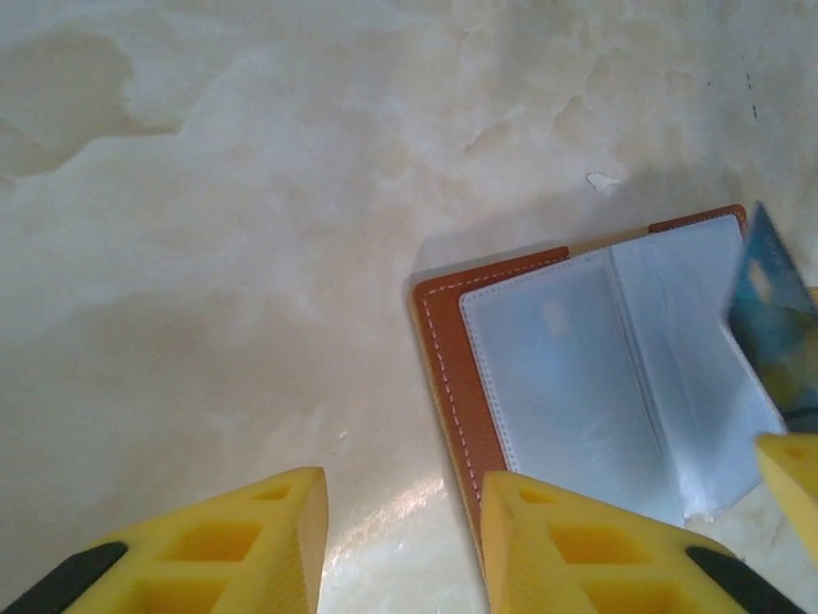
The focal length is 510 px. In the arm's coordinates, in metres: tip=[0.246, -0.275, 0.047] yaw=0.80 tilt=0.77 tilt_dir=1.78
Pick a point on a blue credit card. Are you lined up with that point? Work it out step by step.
Blue credit card: at (771, 312)
Spot straight below the gripper: (338, 469)
Error right in the picture ≈ 0.105 m
Error up in the picture ≈ 0.041 m
Picture right, in the arm's axes = (cos(yaw), sin(yaw)) = (cos(0.80), sin(0.80)) = (0.697, 0.717)
Picture up, in the arm's axes = (-sin(yaw), cos(yaw)) = (-0.717, 0.697)
Move = error right × picture right + error up × picture up = 0.105 × (0.697, 0.717) + 0.041 × (-0.717, 0.697) = (0.044, 0.104) m
Goal = tip + move = (0.246, -0.275) + (0.044, 0.104) = (0.290, -0.171) m
Length of the move = √(0.044² + 0.104²) = 0.113 m
Lined up (within 0.02 m)? 0.113 ≥ 0.02, so no
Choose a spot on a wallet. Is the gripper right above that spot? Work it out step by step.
Wallet: at (589, 371)
Spot straight below the gripper: (338, 469)
Error right in the picture ≈ 0.077 m
Error up in the picture ≈ 0.026 m
Picture right, in the arm's axes = (cos(yaw), sin(yaw)) = (cos(0.80), sin(0.80)) = (0.697, 0.717)
Picture up, in the arm's axes = (-sin(yaw), cos(yaw)) = (-0.717, 0.697)
Move = error right × picture right + error up × picture up = 0.077 × (0.697, 0.717) + 0.026 × (-0.717, 0.697) = (0.035, 0.073) m
Goal = tip + move = (0.246, -0.275) + (0.035, 0.073) = (0.281, -0.202) m
Length of the move = √(0.035² + 0.073²) = 0.081 m
Lined up (within 0.02 m)? 0.081 ≥ 0.02, so no
